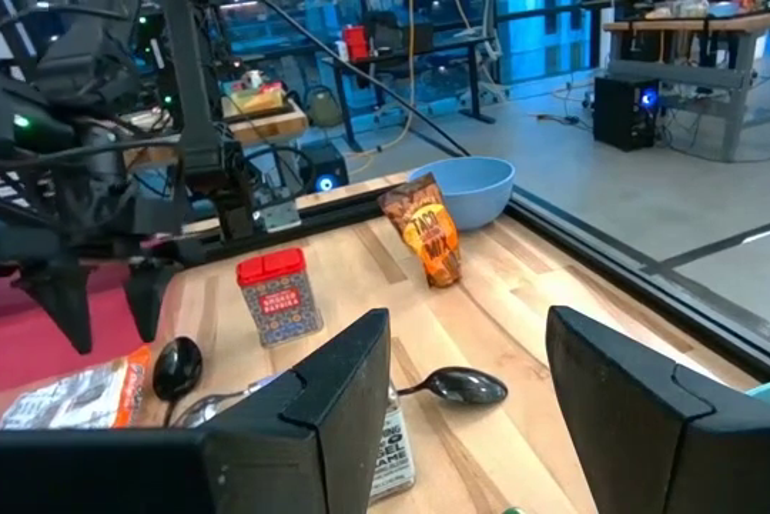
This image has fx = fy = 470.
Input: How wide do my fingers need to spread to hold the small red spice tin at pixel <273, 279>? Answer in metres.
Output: 0.061 metres
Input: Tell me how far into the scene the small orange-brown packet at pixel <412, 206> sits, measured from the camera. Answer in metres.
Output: 0.510 metres
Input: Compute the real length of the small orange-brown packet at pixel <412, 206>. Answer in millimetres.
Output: 122 millimetres
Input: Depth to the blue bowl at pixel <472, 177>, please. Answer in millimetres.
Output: 703 millimetres
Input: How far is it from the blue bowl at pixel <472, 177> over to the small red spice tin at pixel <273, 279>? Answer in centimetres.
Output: 36.2 centimetres
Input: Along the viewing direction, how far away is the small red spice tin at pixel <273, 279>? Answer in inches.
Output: 17.5 inches
